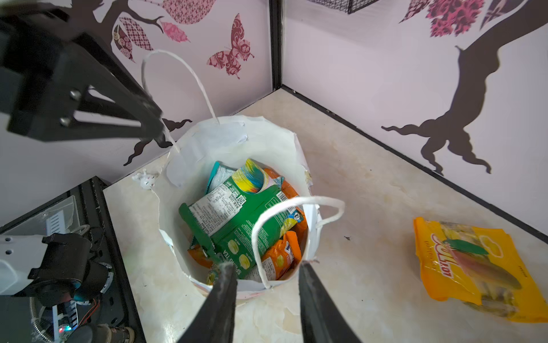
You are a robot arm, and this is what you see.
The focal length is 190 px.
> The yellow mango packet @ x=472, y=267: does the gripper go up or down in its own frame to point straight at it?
Down
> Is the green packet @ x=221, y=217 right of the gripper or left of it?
Left
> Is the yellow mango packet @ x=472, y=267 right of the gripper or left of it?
Right
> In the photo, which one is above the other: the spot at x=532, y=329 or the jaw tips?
The jaw tips
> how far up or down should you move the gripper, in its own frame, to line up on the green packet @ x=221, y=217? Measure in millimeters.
Down by 105mm
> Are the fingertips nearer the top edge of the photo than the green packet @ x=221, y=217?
No
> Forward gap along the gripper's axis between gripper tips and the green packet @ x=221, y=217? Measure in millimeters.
156mm
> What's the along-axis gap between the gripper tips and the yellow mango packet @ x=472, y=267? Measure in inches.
5.8in
